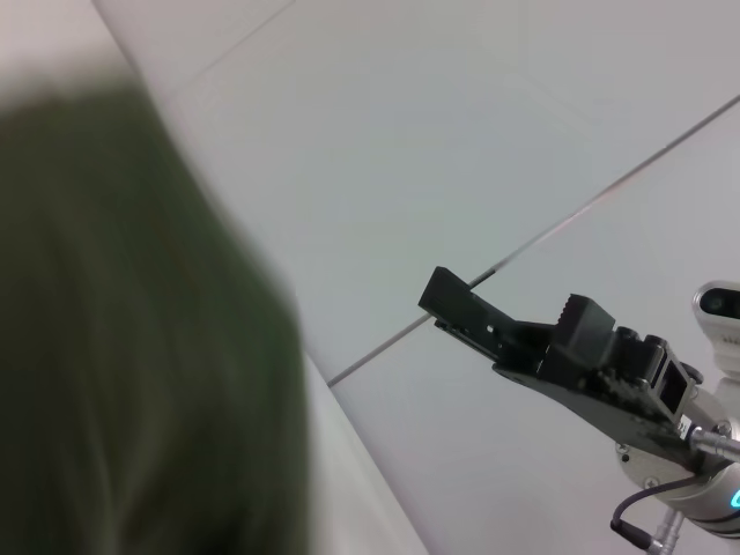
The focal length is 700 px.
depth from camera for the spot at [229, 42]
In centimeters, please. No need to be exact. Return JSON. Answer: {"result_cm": 82}
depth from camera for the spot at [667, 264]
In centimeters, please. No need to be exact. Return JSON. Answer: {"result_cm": 67}
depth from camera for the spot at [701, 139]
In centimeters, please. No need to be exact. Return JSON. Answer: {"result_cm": 67}
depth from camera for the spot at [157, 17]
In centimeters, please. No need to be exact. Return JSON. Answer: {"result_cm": 85}
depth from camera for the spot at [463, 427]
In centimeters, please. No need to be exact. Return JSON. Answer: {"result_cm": 69}
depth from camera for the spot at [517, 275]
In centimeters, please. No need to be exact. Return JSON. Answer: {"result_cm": 70}
